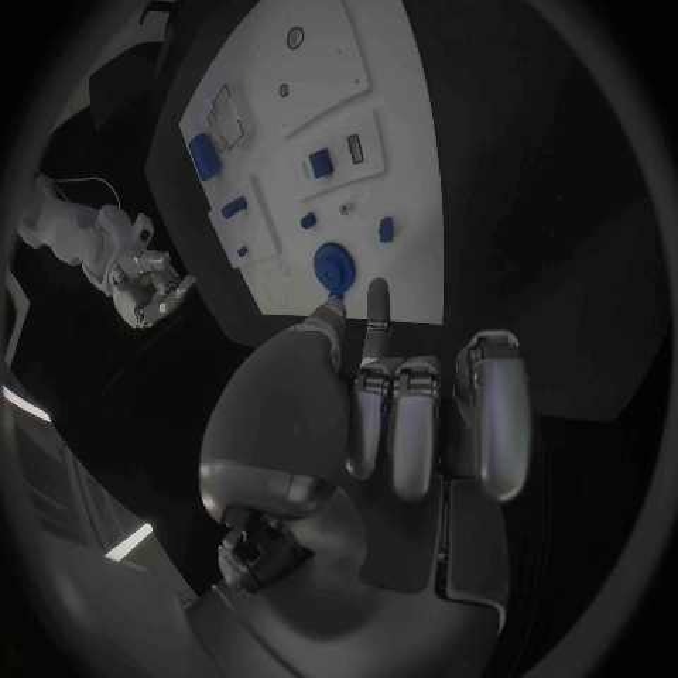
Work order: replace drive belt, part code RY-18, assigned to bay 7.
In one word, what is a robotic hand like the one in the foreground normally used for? Grasping
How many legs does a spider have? Eight legs
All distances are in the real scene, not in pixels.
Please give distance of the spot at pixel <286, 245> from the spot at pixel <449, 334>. 26.2 centimetres
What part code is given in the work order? RY-18
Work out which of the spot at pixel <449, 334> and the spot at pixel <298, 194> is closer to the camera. the spot at pixel <298, 194>
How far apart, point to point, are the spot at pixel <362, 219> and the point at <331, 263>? 5.9 centimetres
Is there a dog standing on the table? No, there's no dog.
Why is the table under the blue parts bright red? The table isn't red; its top is white or light grey.
